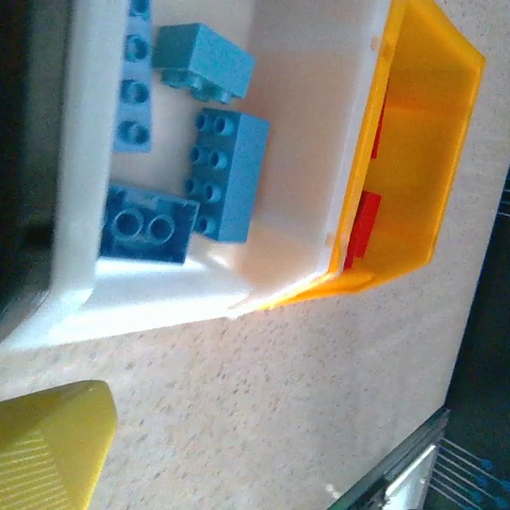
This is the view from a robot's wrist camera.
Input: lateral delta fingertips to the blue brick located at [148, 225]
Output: Left: 75 millimeters.
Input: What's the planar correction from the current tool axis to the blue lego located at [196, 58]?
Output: Left: 50 millimeters, then up: 68 millimeters.
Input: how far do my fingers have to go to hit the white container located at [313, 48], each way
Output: Left: 2 millimeters, then up: 71 millimeters, then forward: 144 millimeters.
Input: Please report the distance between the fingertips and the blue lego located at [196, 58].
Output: 144 millimeters.
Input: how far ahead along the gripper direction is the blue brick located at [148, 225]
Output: 99 millimeters.
